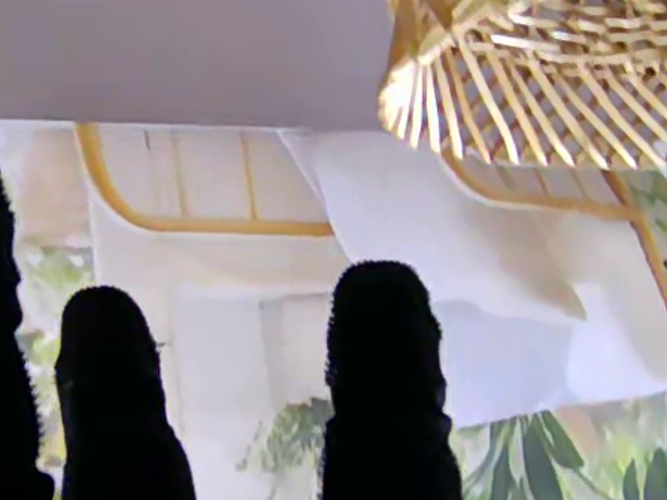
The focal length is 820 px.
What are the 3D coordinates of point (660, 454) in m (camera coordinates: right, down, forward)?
(0.253, 0.164, 0.765)

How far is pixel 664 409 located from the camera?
768 millimetres

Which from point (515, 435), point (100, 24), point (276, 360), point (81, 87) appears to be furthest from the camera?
point (515, 435)

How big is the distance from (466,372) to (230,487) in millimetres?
199

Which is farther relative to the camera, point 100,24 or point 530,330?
point 530,330

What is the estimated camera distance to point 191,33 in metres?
0.375

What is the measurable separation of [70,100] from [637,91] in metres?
0.279

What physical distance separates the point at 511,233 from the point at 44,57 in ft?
1.334

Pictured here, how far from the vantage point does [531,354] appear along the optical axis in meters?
0.656

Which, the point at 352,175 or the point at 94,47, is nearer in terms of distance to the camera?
the point at 94,47

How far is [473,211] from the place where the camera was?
0.660m

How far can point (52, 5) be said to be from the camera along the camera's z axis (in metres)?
0.322

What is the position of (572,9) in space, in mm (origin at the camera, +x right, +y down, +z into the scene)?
(91, -97, 355)

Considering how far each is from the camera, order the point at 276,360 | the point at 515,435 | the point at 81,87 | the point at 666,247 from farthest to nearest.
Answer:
the point at 666,247
the point at 515,435
the point at 276,360
the point at 81,87

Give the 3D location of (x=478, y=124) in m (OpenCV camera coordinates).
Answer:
(0.054, -0.051, 0.350)

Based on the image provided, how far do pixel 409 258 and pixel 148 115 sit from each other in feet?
0.725

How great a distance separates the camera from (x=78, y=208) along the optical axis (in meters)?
0.493

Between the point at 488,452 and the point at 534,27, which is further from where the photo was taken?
the point at 488,452

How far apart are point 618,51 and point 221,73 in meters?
0.185

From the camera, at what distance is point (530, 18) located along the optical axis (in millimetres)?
346

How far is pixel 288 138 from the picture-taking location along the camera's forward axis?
0.587 meters

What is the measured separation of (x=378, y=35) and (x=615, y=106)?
108 millimetres

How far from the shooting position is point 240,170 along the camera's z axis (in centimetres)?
56.2
